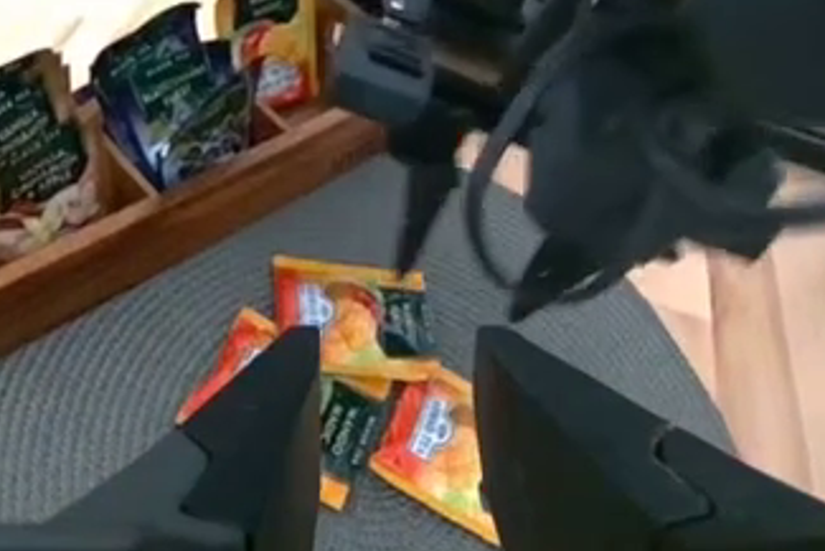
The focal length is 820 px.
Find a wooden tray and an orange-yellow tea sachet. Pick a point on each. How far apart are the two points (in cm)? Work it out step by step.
Wooden tray: pixel (11, 298), depth: about 31.3 cm
Orange-yellow tea sachet: pixel (361, 303), depth: about 39.3 cm
Difference across the image: about 13.7 cm
Depth difference = 39.3 - 31.3 = 8.0 cm
Distance = sqrt(difference across the image^2 + depth difference^2) = sqrt(13.7^2 + 8.0^2) = 15.9 cm
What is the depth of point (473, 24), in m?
0.53
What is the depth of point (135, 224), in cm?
34.2
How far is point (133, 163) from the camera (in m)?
0.35
